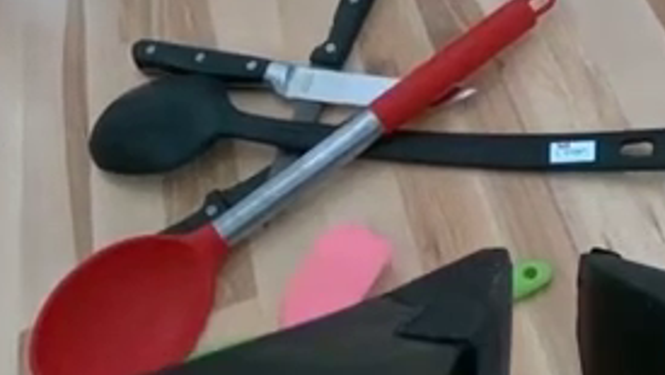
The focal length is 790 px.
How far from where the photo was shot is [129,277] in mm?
427

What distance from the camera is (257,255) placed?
17.59 inches

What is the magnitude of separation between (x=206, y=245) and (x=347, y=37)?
15.3cm

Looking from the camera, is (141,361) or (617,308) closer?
(617,308)

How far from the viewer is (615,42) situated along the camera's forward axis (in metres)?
0.443

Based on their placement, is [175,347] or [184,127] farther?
[184,127]

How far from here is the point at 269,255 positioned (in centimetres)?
44.4

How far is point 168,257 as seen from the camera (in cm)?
43.6

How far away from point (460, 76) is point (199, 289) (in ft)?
0.604

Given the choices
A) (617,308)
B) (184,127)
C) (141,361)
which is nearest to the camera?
(617,308)

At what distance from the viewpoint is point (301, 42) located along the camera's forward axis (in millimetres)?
515

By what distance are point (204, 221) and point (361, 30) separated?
0.156m

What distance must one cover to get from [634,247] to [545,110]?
0.098 m

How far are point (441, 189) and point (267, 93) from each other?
136mm

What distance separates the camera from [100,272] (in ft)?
1.377

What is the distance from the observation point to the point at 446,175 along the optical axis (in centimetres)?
43.5

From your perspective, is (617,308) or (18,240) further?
(18,240)

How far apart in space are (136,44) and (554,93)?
0.896 feet

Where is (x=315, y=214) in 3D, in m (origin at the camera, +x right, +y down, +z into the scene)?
(-0.008, 0.014, 0.449)

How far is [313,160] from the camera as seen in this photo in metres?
0.443

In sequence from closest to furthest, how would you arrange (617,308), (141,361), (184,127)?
(617,308) → (141,361) → (184,127)

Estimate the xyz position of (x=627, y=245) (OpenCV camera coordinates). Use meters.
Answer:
(0.149, 0.030, 0.382)

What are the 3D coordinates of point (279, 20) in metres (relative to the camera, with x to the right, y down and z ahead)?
(-0.033, -0.110, 0.528)
